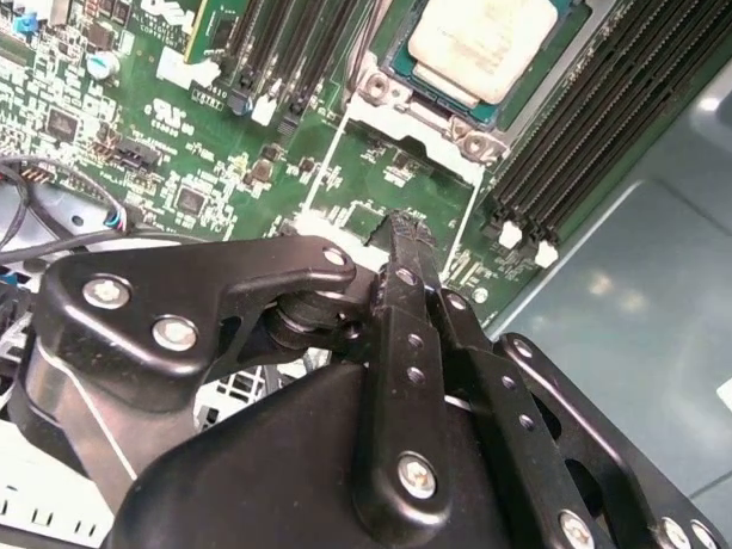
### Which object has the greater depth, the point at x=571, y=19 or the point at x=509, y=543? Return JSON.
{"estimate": "point at x=571, y=19"}

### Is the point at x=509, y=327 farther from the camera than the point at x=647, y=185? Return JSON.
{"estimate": true}

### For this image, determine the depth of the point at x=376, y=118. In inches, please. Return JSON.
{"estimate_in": 7.2}

